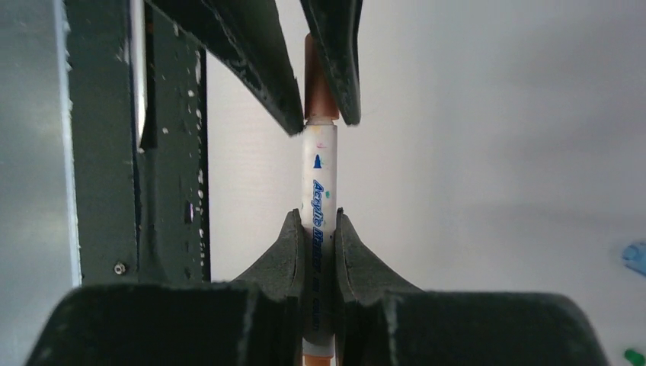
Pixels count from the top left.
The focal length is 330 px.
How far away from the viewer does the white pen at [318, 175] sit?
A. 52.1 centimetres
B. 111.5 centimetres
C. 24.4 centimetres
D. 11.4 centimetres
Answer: D. 11.4 centimetres
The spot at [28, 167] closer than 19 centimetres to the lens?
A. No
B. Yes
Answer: A. No
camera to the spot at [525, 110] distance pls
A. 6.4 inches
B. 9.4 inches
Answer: B. 9.4 inches
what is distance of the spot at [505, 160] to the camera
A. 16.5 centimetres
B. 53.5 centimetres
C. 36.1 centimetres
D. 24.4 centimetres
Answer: D. 24.4 centimetres
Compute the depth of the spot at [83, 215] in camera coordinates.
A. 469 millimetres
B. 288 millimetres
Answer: B. 288 millimetres
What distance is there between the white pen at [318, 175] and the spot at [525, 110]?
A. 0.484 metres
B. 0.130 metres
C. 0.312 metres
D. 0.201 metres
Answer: D. 0.201 metres
